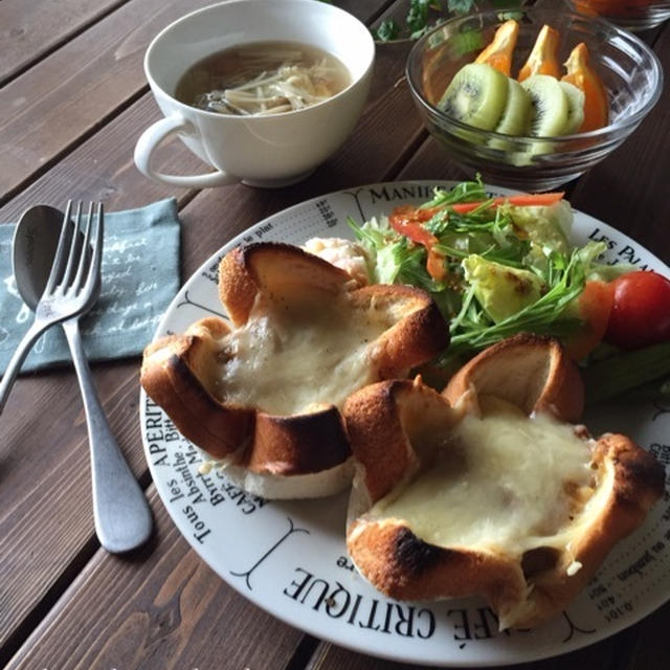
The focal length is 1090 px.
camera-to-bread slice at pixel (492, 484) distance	15.4 inches
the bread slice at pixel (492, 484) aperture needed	4.4 inches
